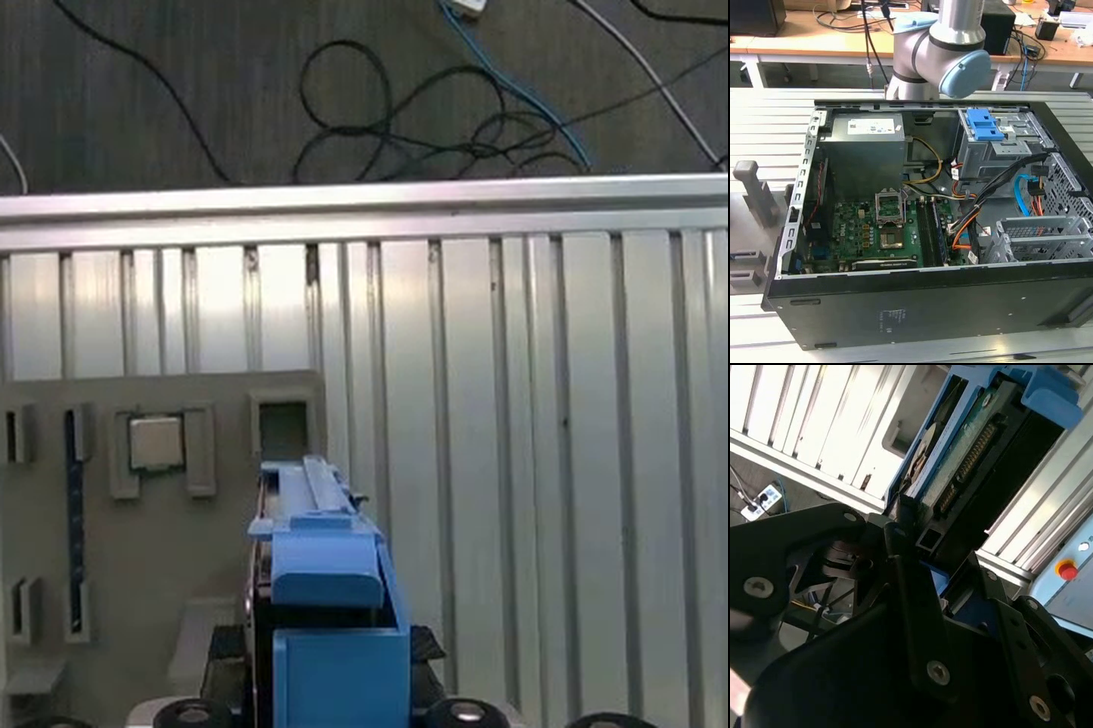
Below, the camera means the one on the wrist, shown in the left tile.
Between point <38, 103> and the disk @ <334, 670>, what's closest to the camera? The disk @ <334, 670>.
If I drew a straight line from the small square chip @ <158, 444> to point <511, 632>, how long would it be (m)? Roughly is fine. Approximately 0.26 meters.
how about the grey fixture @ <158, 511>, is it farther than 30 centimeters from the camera Yes.
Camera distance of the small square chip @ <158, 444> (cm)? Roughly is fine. Approximately 47 centimeters.
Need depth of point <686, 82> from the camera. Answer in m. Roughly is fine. Approximately 1.46 meters.
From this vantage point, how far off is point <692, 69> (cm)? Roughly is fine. Approximately 147 centimeters.
